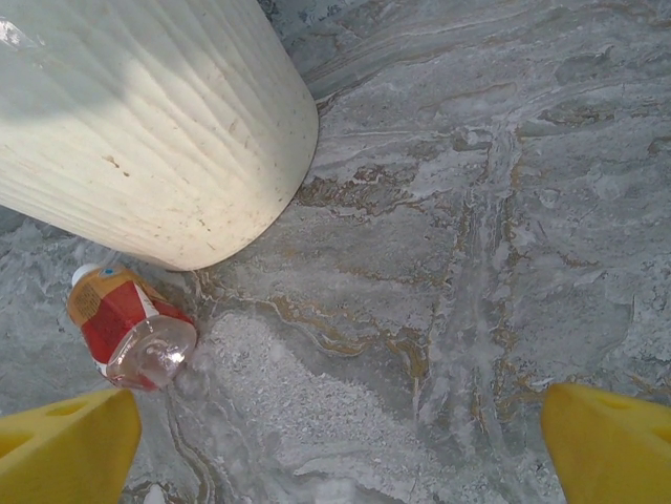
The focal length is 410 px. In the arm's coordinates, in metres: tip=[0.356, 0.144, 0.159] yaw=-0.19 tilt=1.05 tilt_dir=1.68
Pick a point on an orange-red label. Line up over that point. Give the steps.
Orange-red label: pixel (110, 299)
Spot straight below the gripper: (473, 451)
Error right in the picture ~ -0.215 m
Error up in the picture ~ 0.101 m
Picture right, in the arm's axes = (cos(yaw), sin(yaw)) = (cos(-0.19), sin(-0.19)) = (0.982, -0.189)
Picture up, in the arm's axes = (-sin(yaw), cos(yaw)) = (0.189, 0.982)
Move = error right * picture right + error up * picture up = -0.215 * (0.982, -0.189) + 0.101 * (0.189, 0.982) = (-0.192, 0.140) m
Target = tip + move = (0.356, 0.144) + (-0.192, 0.140) = (0.164, 0.284) m
Length of the move = sqrt((-0.192)**2 + 0.140**2) = 0.238 m
Already lined up (within 0.02 m)? 0.238 >= 0.02, so no
